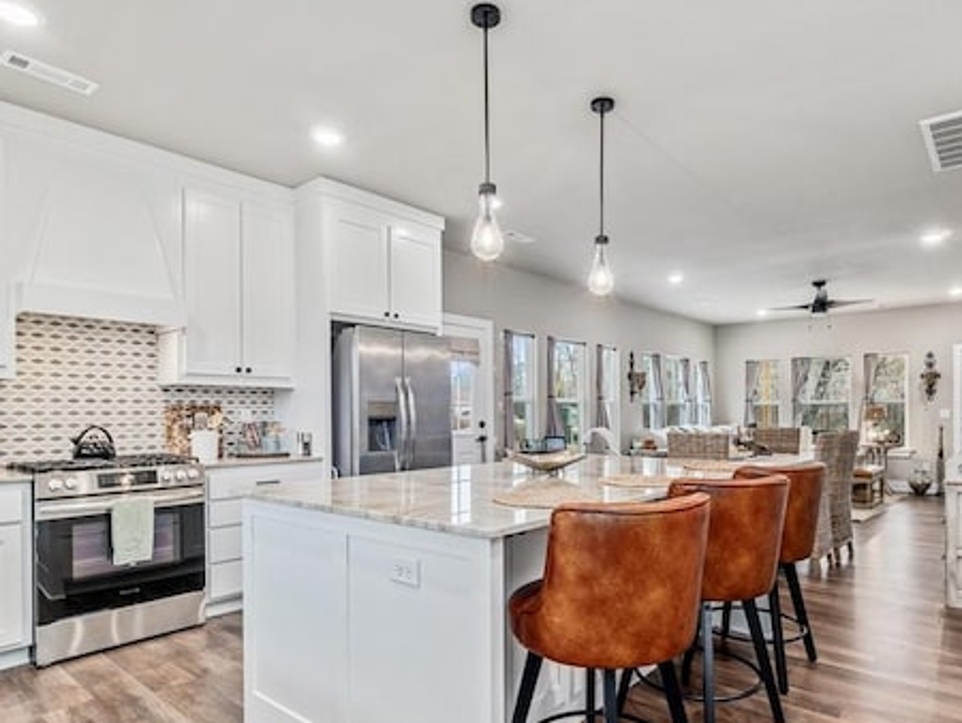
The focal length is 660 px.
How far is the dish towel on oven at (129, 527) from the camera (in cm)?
339.6
